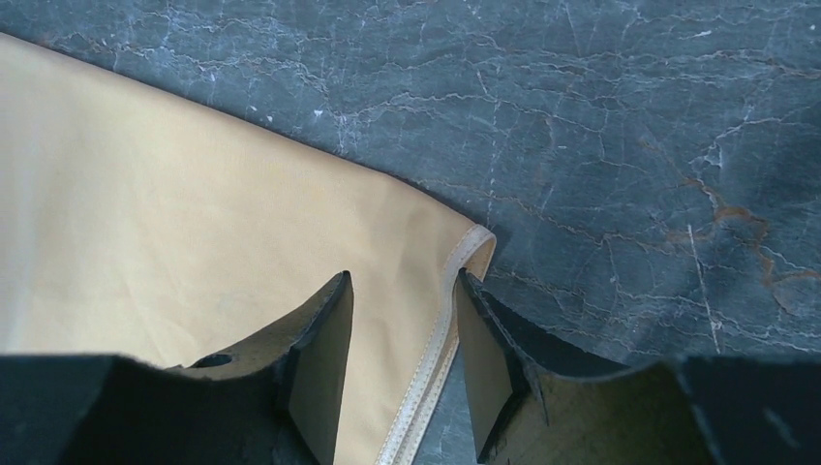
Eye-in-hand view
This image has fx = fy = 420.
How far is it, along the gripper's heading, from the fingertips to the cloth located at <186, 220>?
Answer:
6.2 cm
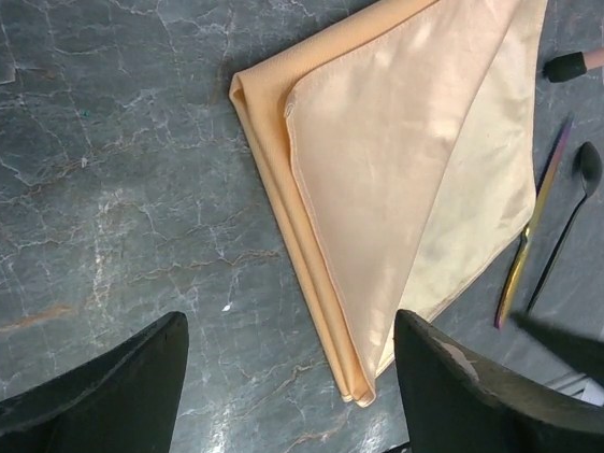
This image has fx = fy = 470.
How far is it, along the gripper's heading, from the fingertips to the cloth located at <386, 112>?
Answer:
15.7 cm
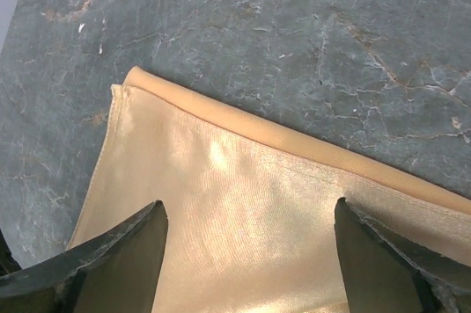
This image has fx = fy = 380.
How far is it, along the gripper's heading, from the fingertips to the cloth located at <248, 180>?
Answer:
3.2 cm
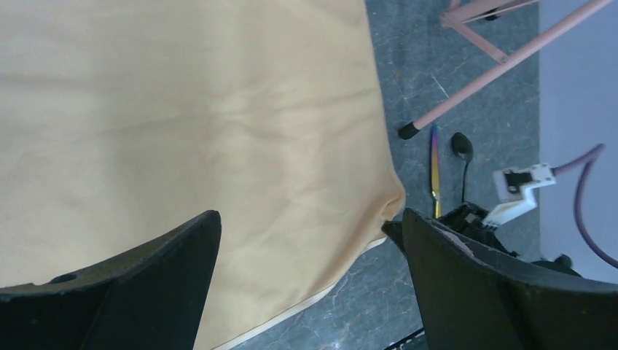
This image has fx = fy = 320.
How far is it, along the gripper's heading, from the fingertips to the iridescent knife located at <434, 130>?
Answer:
29.7 cm
